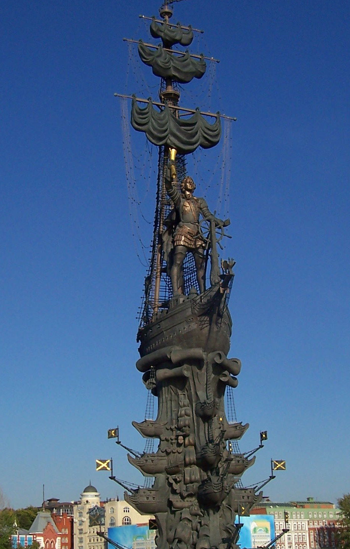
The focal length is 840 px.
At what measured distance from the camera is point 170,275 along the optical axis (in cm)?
6843

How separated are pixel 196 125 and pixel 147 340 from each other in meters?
20.6

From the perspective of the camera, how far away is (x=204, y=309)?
205 ft

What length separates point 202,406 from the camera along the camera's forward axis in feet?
201

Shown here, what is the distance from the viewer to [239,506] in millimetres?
63347

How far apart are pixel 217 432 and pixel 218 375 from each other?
14.8ft

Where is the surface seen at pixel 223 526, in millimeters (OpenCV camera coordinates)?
(3498, 17913, 59452)

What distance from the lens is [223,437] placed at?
201 ft

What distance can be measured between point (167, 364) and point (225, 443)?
24.3 feet

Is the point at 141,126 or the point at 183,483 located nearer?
the point at 183,483

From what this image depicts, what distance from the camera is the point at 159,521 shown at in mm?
60962

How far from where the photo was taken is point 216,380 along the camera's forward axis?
63.4 m

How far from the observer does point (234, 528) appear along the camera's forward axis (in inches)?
2300

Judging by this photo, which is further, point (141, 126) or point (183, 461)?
point (141, 126)

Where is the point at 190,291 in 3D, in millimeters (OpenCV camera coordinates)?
(1227, 1380, 68734)

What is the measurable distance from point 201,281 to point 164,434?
13.0m

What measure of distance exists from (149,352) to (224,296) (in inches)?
353

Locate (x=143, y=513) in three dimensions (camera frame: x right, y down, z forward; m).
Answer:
(-2.27, 17.36, 60.52)

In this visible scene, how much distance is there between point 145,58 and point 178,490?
38.8 meters

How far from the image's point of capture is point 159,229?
72189mm

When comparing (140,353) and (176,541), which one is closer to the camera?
(176,541)
